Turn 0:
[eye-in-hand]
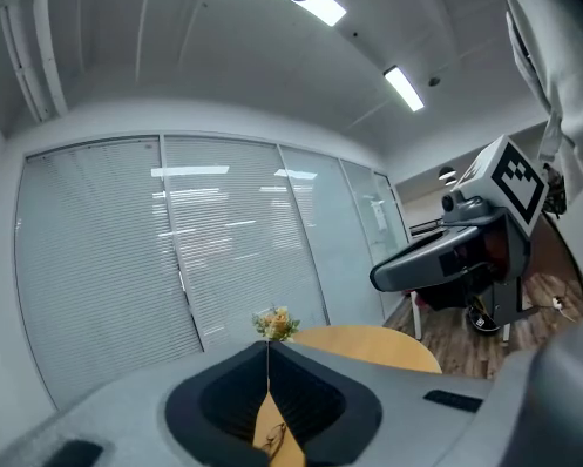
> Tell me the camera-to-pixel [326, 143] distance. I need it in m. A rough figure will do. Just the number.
2.4
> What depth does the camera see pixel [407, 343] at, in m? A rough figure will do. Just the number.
0.6
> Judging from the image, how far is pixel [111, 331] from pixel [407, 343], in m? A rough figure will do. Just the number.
1.5
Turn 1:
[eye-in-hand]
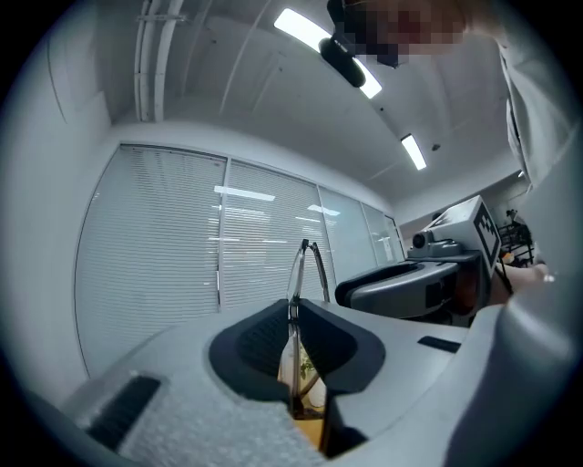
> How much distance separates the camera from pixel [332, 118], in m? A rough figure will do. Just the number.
1.8
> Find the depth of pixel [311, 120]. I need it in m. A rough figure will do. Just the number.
1.9
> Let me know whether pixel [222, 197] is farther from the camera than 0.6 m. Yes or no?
yes
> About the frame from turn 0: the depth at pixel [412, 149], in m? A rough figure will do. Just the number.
3.4
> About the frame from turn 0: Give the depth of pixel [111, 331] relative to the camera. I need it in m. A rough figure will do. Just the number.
0.6
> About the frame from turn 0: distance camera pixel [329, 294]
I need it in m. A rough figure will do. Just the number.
1.6
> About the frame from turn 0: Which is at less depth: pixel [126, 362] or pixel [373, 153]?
pixel [126, 362]
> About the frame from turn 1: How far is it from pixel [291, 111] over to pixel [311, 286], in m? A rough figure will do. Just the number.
2.4
